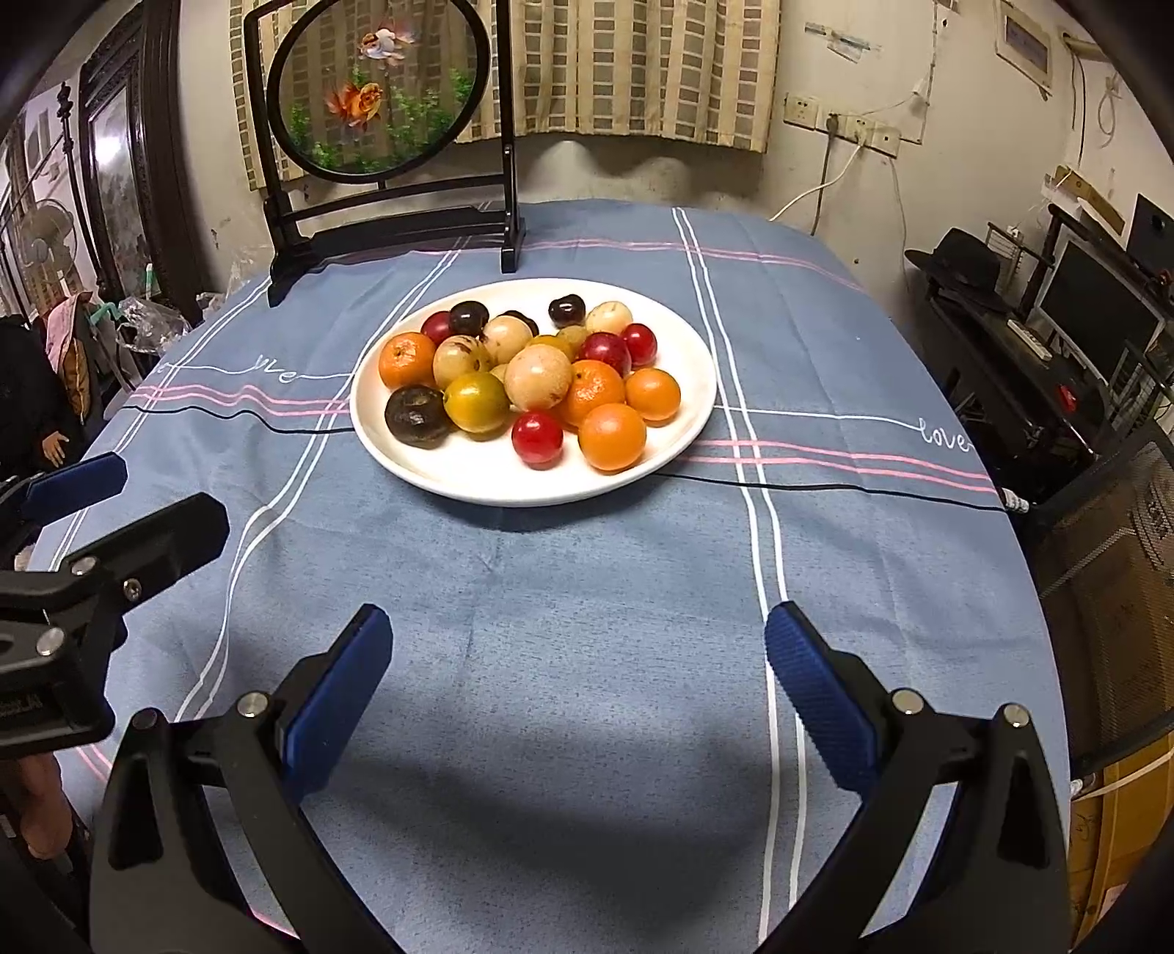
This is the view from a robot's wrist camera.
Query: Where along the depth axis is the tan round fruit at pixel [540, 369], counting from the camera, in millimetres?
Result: 265 mm.
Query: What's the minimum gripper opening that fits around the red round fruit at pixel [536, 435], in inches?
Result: 1.2 in.
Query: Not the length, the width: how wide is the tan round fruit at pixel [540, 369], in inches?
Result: 1.6 in.
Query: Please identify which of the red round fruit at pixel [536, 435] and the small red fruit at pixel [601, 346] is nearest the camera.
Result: The red round fruit.
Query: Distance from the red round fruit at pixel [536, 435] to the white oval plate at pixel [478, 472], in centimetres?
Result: 4.5 cm.
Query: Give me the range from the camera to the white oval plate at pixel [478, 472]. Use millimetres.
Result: 274 mm.
